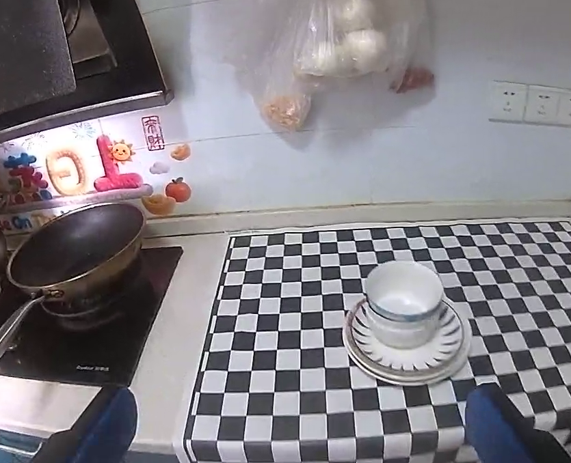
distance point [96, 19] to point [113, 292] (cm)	51.8
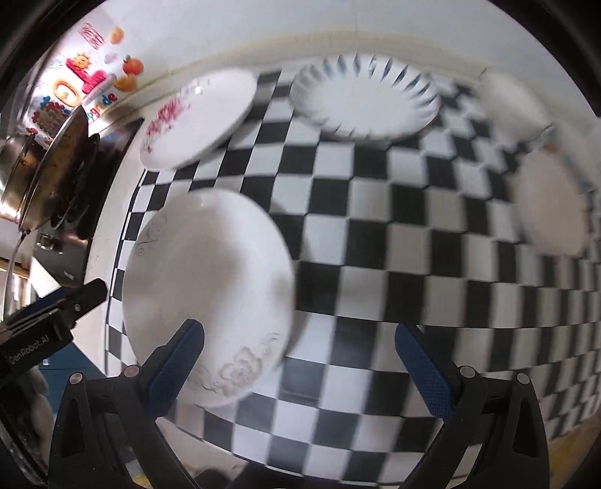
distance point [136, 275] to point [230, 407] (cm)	18.6
